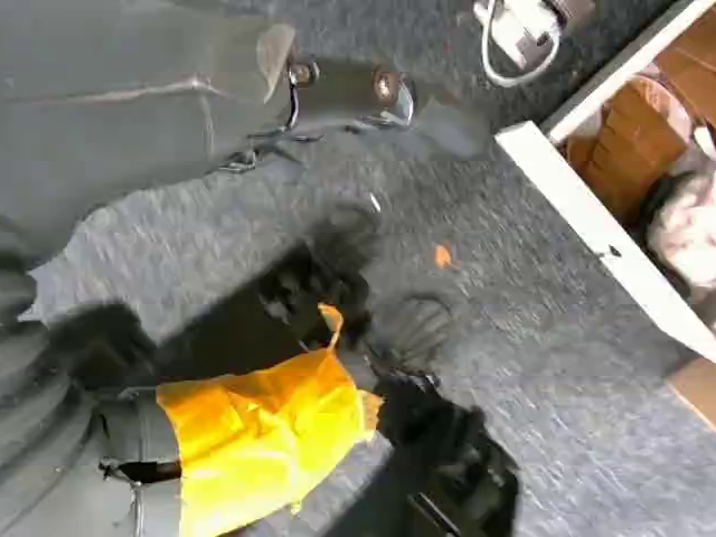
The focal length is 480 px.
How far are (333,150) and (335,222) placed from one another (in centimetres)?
8.0

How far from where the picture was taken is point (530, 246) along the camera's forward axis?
54.0 cm

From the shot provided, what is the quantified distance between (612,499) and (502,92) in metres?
0.510

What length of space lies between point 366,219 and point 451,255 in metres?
0.106

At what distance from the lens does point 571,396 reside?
0.567 meters

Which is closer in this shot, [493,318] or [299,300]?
[299,300]

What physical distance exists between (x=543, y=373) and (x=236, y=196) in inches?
16.36

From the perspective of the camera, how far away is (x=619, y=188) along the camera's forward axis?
1.598 ft

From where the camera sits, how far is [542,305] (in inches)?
21.70

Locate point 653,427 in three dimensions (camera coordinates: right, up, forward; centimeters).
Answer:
(35.4, -19.1, 55.8)

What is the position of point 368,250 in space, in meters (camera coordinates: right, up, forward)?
(0.013, 0.021, 0.559)

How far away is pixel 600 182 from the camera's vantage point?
0.488 metres

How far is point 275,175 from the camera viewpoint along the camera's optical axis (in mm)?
550

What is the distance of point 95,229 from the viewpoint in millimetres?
564

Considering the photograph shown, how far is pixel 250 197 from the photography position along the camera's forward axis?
0.556 metres

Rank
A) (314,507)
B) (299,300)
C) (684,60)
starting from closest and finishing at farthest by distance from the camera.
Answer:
(299,300)
(684,60)
(314,507)

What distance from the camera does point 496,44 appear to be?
1.619 ft

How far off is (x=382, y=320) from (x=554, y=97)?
30.8 cm

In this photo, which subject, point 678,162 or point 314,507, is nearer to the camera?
point 678,162

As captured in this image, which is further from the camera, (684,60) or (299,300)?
(684,60)

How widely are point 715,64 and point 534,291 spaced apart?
273 millimetres

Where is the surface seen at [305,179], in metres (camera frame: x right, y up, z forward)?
(-0.058, 0.100, 0.549)

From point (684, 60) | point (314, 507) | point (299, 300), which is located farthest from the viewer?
point (314, 507)
